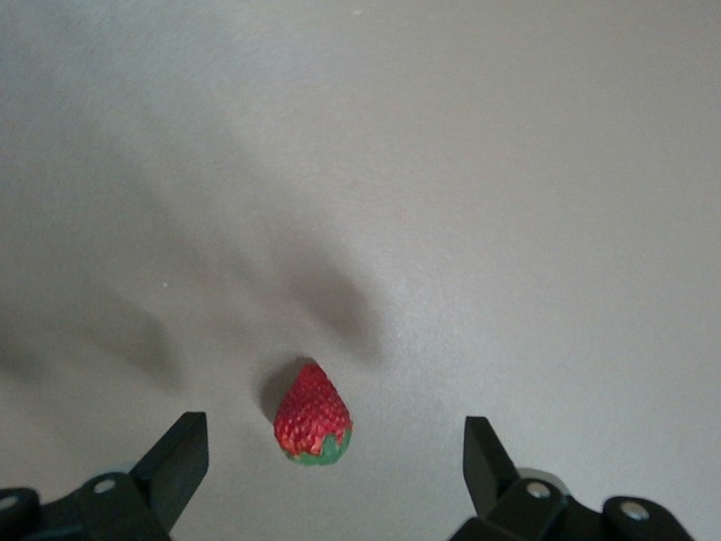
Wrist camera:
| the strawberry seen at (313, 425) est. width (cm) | 3.0 |
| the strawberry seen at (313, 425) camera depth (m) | 0.162 |
